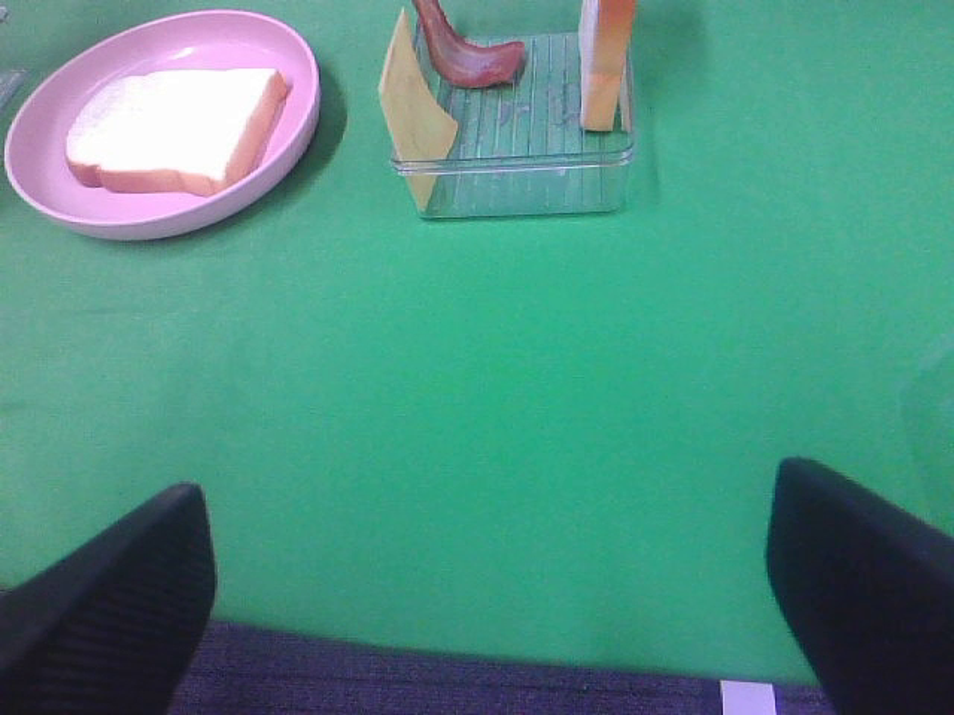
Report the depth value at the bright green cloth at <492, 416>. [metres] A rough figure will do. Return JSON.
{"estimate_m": 0.37}
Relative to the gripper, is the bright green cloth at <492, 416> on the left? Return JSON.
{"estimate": false}
